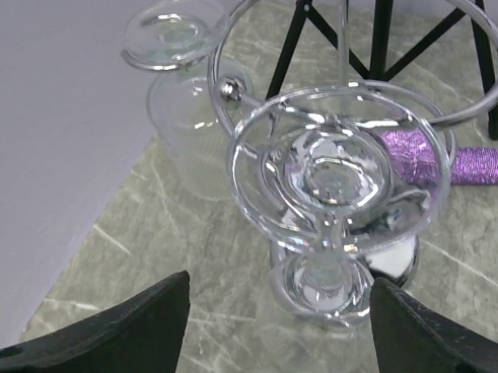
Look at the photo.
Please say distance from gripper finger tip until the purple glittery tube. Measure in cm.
~33.9 cm

